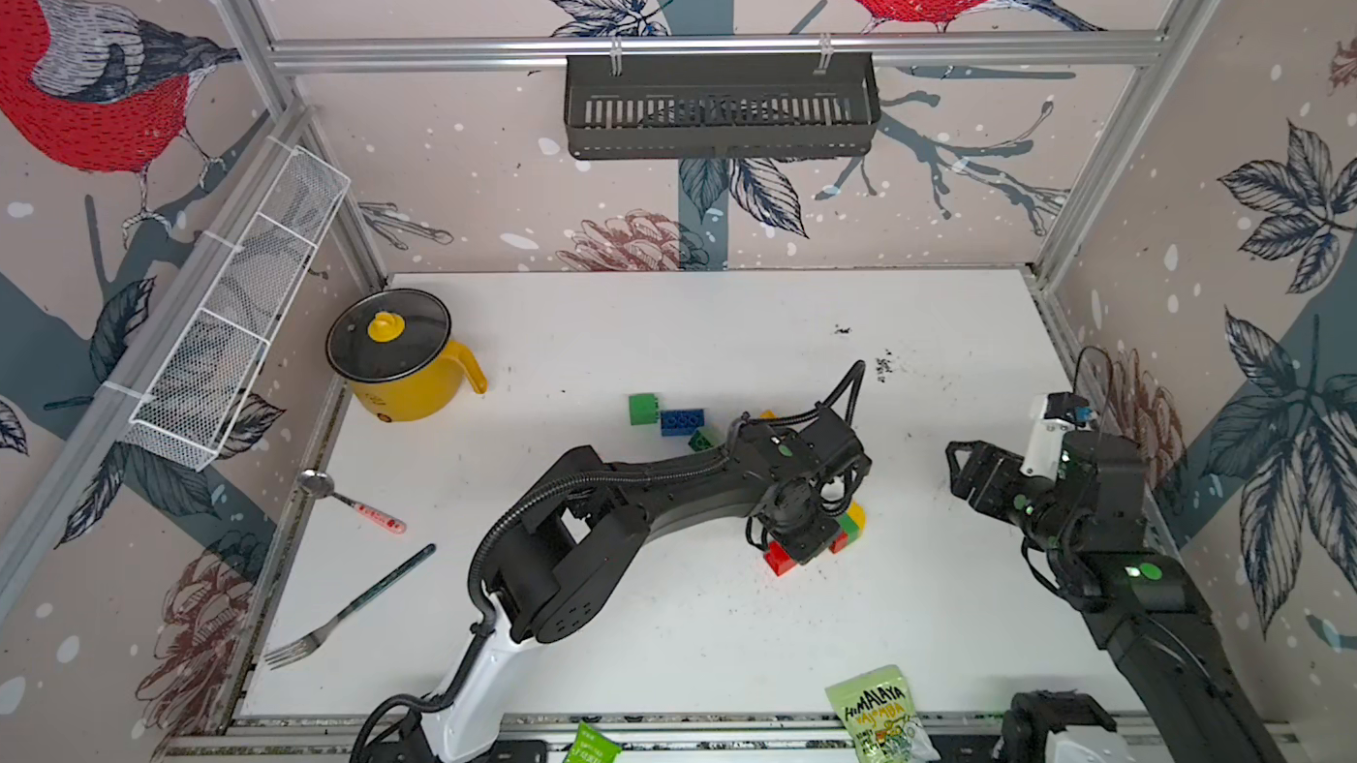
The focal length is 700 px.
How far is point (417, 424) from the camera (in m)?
1.051
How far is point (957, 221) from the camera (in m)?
1.202
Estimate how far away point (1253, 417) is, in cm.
79.7
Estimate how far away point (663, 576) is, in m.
0.902
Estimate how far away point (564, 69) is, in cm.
91.9
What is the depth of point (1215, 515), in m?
0.882
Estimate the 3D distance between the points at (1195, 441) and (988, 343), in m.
0.316
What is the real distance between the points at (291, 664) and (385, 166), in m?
0.715
